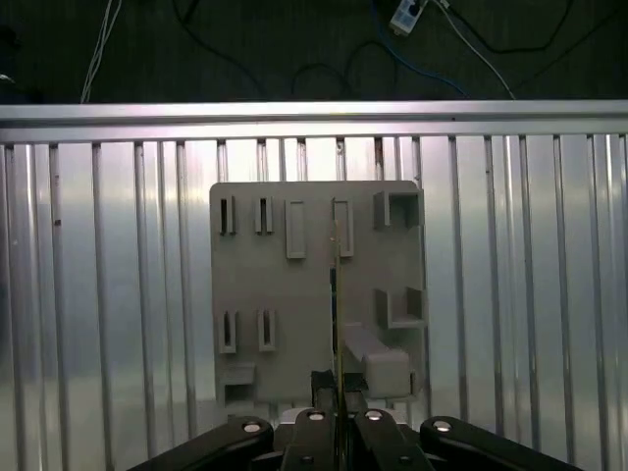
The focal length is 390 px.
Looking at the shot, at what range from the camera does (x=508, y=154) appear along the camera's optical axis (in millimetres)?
408

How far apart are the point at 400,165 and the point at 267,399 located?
268 millimetres

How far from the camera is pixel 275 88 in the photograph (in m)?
1.20

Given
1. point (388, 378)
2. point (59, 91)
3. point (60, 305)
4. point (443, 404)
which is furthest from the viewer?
point (59, 91)

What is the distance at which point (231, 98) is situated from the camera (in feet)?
3.90

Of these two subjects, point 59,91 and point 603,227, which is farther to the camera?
point 59,91

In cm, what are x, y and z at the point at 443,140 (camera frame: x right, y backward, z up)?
(13.4, -40.0, 10.3)

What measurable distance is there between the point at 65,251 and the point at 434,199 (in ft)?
1.20

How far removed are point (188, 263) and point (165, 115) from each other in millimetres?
145

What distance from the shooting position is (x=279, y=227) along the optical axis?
0.37 meters

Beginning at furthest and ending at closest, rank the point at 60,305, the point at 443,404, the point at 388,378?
the point at 443,404, the point at 60,305, the point at 388,378

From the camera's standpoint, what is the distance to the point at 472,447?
0.10 metres

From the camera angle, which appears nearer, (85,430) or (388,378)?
(388,378)

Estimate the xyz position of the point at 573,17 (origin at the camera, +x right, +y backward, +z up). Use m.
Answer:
(0.894, -1.322, 0.768)

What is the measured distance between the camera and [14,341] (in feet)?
1.18

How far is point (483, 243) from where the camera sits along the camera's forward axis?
1.323 feet

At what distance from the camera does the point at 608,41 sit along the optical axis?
1.33 metres

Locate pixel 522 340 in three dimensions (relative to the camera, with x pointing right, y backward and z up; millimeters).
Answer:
(220, -406, -106)

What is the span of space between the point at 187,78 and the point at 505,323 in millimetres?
1127

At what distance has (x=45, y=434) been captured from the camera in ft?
1.19

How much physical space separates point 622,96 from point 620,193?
1.24 meters

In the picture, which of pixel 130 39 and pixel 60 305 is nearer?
pixel 60 305

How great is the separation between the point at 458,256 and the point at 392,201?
93 mm
